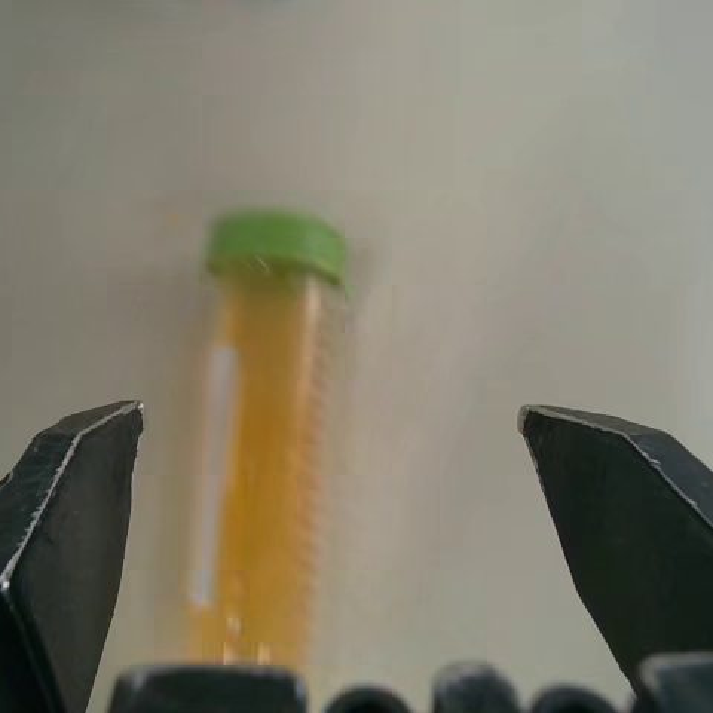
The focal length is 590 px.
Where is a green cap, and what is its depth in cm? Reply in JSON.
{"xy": [269, 236], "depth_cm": 14.0}
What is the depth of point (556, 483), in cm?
9.1
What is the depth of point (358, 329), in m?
0.165
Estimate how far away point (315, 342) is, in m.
0.146
